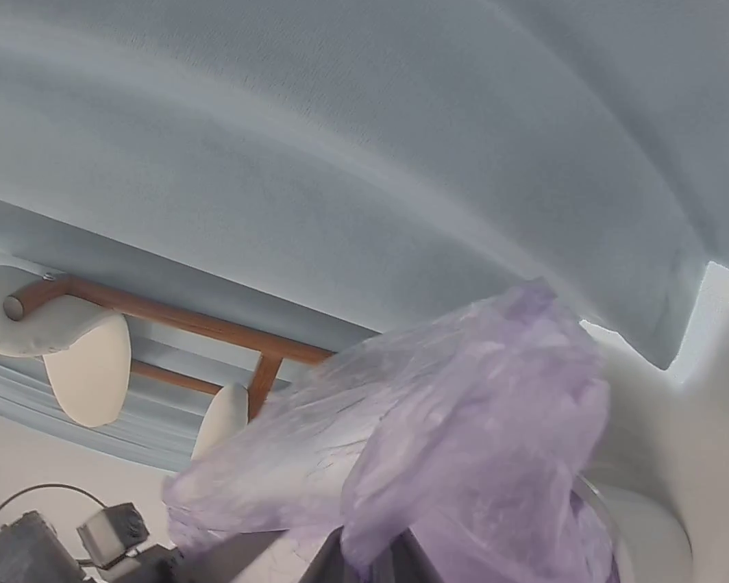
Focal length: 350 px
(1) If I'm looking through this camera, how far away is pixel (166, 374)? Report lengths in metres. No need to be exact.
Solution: 0.63
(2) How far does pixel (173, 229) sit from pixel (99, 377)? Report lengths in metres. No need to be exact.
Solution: 0.43
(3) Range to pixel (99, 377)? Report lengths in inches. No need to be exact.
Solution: 22
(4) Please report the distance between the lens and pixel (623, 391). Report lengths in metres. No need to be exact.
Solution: 0.39
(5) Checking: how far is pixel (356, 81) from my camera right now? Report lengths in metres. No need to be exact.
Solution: 0.17
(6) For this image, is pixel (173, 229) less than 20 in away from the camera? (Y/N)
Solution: Y
